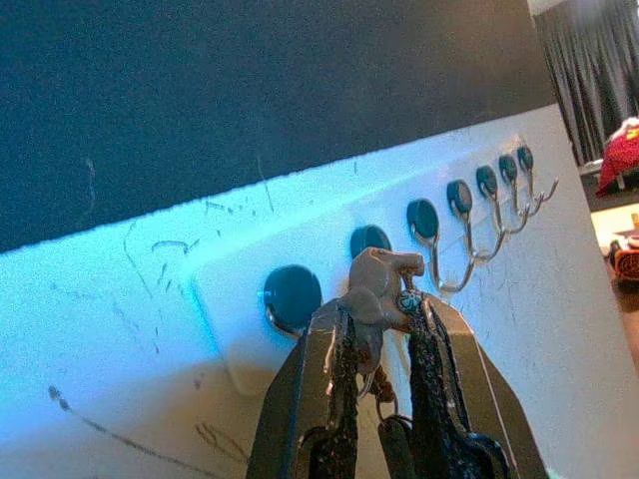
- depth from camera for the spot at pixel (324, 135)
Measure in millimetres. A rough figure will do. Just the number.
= 146
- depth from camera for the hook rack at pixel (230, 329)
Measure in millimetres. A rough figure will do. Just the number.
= 105
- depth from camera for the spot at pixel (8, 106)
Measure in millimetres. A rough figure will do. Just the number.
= 83
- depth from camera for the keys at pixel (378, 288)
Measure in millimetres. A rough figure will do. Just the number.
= 103
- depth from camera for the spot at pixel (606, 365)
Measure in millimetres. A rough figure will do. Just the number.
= 310
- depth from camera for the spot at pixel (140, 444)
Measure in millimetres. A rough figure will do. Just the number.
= 87
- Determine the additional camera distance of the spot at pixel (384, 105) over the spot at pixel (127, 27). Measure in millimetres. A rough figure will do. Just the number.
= 74
